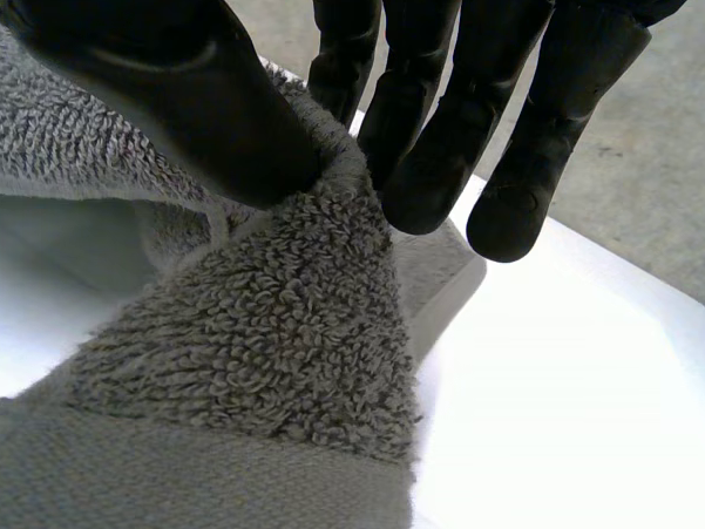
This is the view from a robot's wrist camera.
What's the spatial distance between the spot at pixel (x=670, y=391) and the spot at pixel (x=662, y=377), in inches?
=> ~0.6 in
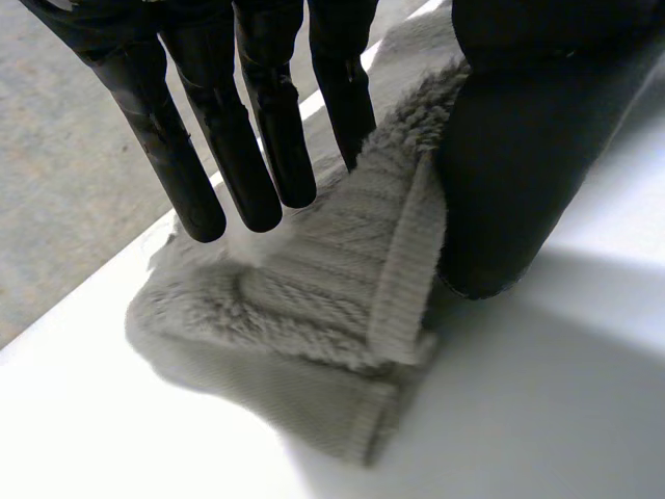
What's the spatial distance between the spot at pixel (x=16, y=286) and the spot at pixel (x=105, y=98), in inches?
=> ~10.7 in
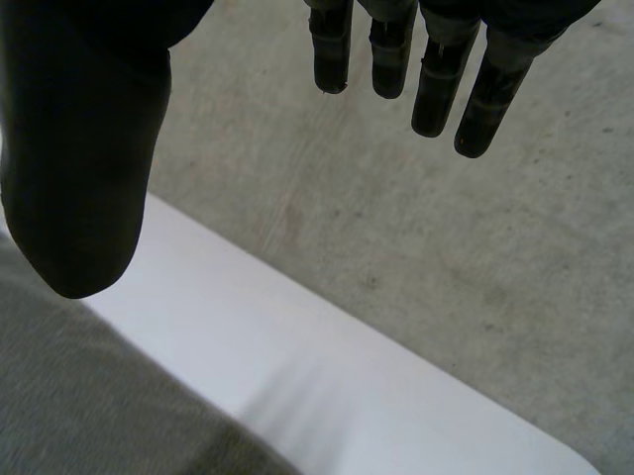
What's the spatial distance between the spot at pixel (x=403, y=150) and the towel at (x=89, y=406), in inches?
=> ~21.3 in
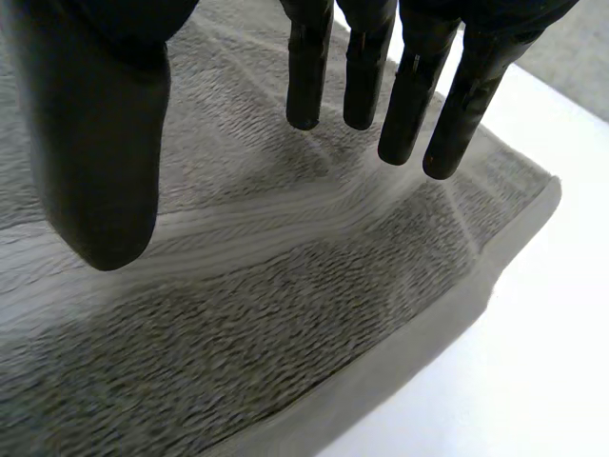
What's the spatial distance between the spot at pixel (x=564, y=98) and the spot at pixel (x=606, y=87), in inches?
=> ~2.1 in
